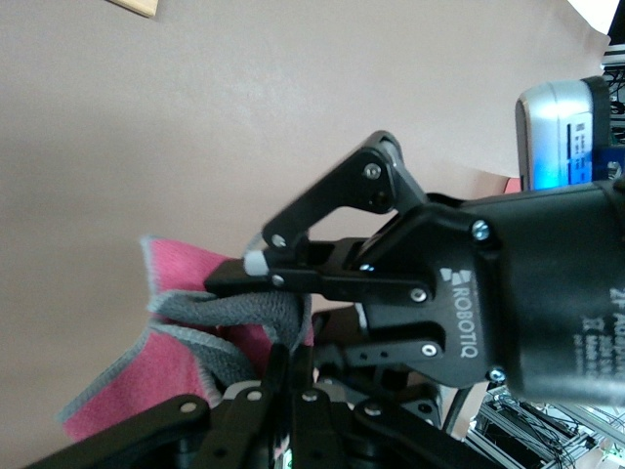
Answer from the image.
| 3D dist the spot at pixel (368, 297) to the cloth at pixel (196, 332) (cm) | 6.5 |
| more remote of the spot at pixel (210, 165) and the spot at pixel (368, 297) | spot at pixel (210, 165) |
| the spot at pixel (271, 162) / the spot at pixel (290, 64) distance (cm) | 13.2 |
| straight-line distance the spot at pixel (255, 257) to the spot at pixel (199, 449) (cm) | 7.4 |
| the cloth at pixel (196, 332) depth (cm) | 14.0 |
| lens-to-spot at pixel (199, 449) distance (cm) | 9.0 |
| the spot at pixel (290, 64) distance from lens (cm) | 50.6 |
| lens-to-spot at pixel (255, 257) distance (cm) | 15.0 |
